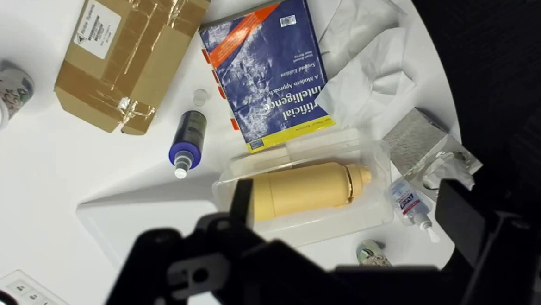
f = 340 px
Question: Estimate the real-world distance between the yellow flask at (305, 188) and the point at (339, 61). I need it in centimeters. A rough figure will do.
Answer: 26cm

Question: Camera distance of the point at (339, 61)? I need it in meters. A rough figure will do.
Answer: 0.64m

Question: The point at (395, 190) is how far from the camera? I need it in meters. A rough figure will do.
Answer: 0.76m

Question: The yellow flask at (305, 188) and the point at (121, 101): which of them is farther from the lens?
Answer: the yellow flask at (305, 188)

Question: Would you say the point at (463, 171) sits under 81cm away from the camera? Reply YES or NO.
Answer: YES

